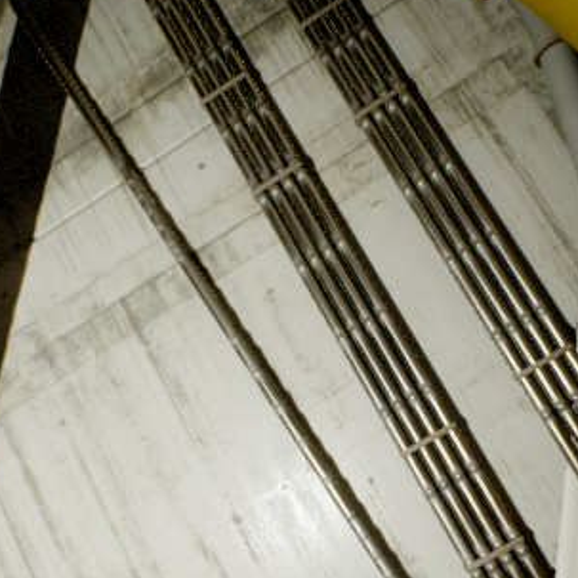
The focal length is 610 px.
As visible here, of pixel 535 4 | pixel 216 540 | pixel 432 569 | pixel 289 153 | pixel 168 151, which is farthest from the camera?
pixel 168 151

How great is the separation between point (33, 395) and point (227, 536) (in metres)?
1.93

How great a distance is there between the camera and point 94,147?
17.4ft

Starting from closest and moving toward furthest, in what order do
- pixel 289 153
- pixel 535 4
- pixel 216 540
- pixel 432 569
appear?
pixel 535 4 → pixel 432 569 → pixel 216 540 → pixel 289 153

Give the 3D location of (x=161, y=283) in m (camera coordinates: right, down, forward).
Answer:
(-0.94, -0.01, 4.88)

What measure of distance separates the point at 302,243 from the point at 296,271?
0.77 feet

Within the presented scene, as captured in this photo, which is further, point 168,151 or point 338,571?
point 168,151

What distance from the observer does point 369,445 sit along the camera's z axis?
4.13 m

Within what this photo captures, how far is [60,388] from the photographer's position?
495 cm

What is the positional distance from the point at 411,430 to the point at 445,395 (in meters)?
0.36

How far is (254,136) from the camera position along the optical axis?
4764mm

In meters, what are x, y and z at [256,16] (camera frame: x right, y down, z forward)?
(-0.20, -2.07, 5.12)

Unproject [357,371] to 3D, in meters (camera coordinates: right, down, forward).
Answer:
(0.48, 0.57, 4.12)

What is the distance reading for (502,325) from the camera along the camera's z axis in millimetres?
3922

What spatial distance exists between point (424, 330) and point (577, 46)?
1.95 meters

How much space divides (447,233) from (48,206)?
3.21 metres

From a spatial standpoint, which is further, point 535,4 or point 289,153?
point 289,153

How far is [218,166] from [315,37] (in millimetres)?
1184

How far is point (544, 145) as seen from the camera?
422cm

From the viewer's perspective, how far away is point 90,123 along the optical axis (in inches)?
204

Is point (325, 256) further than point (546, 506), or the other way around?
point (325, 256)

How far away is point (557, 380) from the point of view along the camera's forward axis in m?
3.73

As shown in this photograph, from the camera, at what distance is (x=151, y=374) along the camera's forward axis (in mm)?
4739
